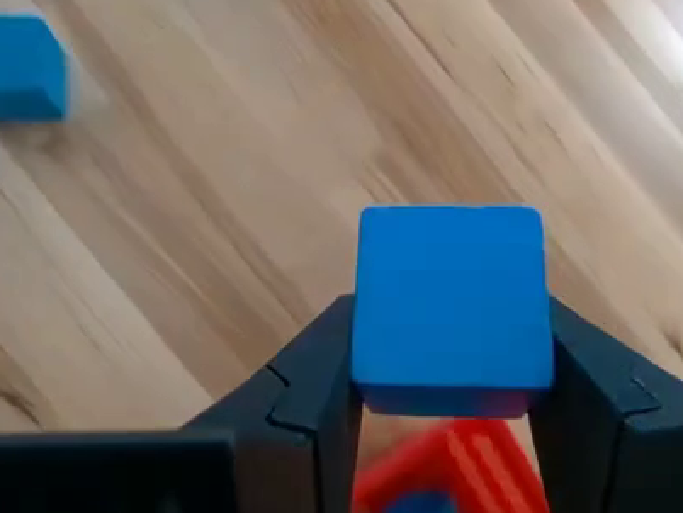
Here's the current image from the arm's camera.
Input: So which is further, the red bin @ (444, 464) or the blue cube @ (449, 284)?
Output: The red bin
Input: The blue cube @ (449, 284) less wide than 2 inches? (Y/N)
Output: Y
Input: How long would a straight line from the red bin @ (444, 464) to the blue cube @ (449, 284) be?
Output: 0.160 metres
